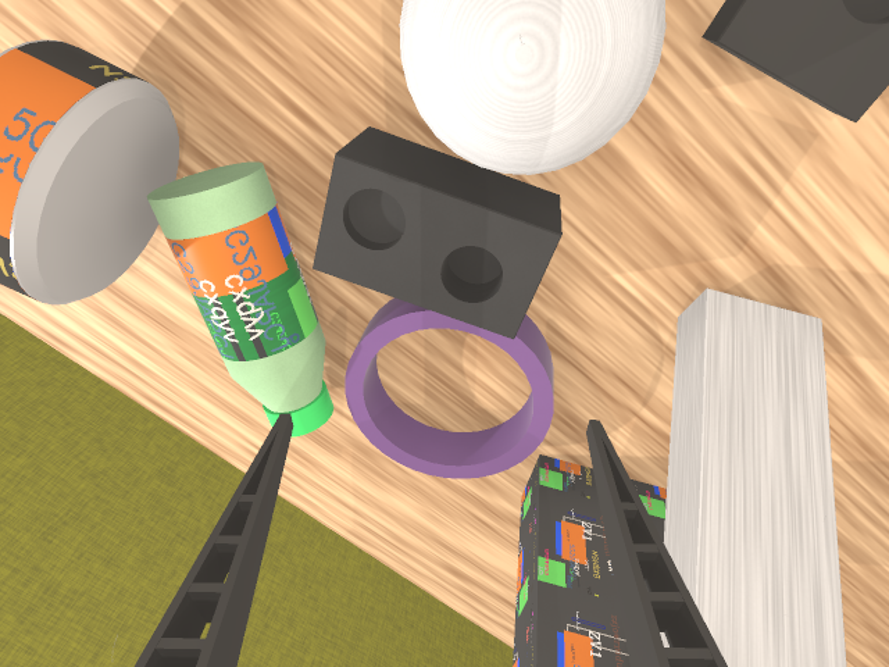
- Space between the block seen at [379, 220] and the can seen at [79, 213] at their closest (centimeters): 6.7
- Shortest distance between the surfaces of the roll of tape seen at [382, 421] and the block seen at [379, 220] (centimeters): 0.6
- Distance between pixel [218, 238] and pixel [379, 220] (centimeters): 5.9
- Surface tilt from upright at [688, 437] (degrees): 0
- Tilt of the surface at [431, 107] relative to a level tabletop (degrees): 52
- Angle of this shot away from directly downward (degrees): 33
